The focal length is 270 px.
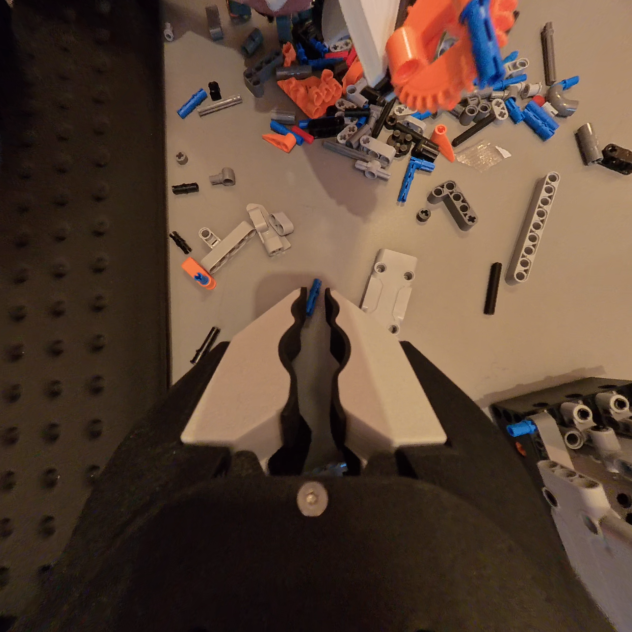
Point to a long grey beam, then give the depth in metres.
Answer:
[533, 229], 0.152 metres

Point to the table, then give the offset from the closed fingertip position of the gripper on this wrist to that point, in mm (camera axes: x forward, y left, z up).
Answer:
(325, 212), offset (17, -5, 51)

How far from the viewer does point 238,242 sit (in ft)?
0.537

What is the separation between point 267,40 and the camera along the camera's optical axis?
0.190 m

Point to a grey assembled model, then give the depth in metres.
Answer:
(581, 444), 0.112 metres

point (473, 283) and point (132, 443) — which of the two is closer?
point (132, 443)

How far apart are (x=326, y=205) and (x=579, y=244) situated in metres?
0.153

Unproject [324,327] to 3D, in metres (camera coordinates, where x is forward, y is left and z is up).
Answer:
(0.158, -0.005, -0.007)

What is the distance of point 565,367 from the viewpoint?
0.484 feet

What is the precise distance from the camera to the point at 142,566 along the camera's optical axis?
0.041 m

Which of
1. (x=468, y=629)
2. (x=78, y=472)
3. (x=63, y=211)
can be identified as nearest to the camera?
(x=468, y=629)

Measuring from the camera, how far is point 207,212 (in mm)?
173

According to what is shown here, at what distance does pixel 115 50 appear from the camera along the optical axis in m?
0.171

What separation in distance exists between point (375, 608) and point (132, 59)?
0.279 meters

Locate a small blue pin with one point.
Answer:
(313, 296)

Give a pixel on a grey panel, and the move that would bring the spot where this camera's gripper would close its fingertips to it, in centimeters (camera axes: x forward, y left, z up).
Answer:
(389,283), offset (0.0, -4.2, 0.4)

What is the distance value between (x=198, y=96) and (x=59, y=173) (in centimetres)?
10.0

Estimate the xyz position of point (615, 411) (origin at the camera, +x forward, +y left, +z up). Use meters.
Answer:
(0.112, -0.127, -0.041)

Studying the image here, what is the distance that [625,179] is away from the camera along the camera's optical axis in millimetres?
161

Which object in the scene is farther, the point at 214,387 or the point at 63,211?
the point at 63,211

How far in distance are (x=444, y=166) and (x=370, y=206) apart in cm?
5.4

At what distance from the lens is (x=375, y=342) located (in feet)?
0.309
